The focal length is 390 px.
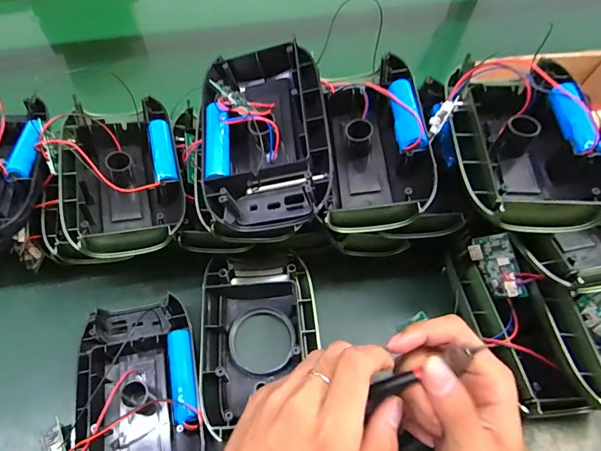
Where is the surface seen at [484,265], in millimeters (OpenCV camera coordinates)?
(157, 35, 354)

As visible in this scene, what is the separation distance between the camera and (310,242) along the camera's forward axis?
378 mm

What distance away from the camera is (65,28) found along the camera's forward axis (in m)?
0.754

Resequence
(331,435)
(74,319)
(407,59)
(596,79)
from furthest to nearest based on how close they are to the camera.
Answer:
1. (407,59)
2. (596,79)
3. (74,319)
4. (331,435)

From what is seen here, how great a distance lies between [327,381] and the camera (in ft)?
0.778

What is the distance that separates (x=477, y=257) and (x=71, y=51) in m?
0.953

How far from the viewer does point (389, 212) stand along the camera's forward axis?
296mm

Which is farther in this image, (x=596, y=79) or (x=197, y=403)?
(x=596, y=79)

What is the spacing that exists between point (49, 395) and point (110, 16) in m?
0.753

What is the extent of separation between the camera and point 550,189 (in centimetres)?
31.6

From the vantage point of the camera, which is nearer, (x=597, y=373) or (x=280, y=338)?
(x=597, y=373)

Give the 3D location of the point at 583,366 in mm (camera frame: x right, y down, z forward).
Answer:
(199, 100, 298)

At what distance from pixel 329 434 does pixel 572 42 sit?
4.333 feet

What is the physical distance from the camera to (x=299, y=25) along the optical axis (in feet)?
3.166

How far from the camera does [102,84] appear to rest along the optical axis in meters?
0.912

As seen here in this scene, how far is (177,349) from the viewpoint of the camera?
30.5 cm

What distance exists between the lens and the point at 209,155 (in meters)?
0.292

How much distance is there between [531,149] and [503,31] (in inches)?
35.07

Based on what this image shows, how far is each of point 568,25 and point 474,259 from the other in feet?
3.557

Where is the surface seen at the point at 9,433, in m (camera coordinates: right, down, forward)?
(-0.241, 0.172, 0.298)

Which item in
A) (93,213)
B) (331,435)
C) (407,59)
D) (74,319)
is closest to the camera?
(331,435)

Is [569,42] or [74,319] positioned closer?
[74,319]

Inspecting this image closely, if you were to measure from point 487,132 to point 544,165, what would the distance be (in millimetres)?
49
